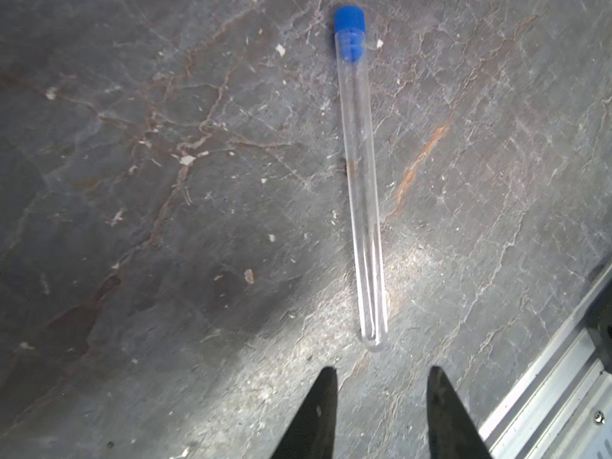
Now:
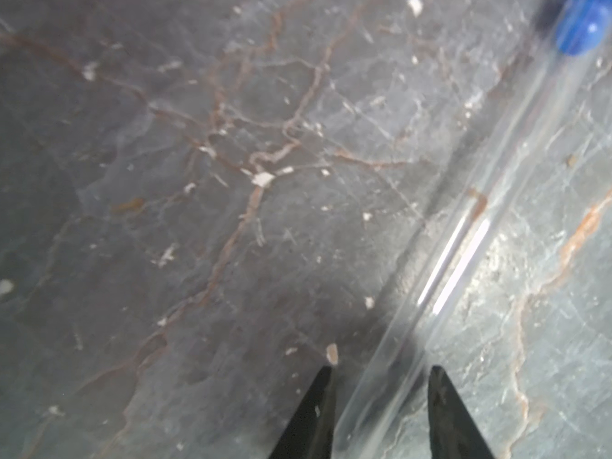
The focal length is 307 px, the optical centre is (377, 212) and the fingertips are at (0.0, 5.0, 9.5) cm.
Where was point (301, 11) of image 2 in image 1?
[205, 54]
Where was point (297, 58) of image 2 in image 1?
[205, 82]
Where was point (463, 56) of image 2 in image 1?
[315, 79]
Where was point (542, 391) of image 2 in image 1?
[397, 287]
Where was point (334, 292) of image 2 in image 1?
[246, 233]
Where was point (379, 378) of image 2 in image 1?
[285, 289]
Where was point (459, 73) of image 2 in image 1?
[314, 89]
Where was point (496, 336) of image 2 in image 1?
[362, 252]
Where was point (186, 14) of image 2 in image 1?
[124, 56]
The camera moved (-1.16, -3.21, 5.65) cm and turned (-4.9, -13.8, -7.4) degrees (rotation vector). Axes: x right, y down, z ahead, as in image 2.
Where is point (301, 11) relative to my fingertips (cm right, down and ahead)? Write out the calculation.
Same point in image 1: (205, 54)
Lens distortion: small
With the camera's turn undone = (205, 54) rotated by (4.9, 13.8, 7.4) degrees = (308, 20)
Parallax in y = 20 - 11 = 9 px, too small to triangulate
Depth: about 8.3 cm
Right of the camera: about -2.1 cm
Down from the camera: about -5.1 cm
Offset = (right, down, depth) - fingertips = (-2.1, -5.1, 8.3) - (0.0, 5.0, 9.5) = (-2.1, -10.1, -1.2) cm
Is that point where the fingertips would close? no
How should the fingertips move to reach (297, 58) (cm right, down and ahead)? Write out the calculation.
Same point in image 1: (205, 82)
Lens distortion: small, but non-square pixels can throw off triangulation
Depth: about 8.4 cm
Right of the camera: about -2.2 cm
Down from the camera: about -4.0 cm
Offset = (right, down, depth) - fingertips = (-2.2, -4.0, 8.4) - (0.0, 5.0, 9.5) = (-2.2, -9.0, -1.1) cm
Is that point where the fingertips would close? no
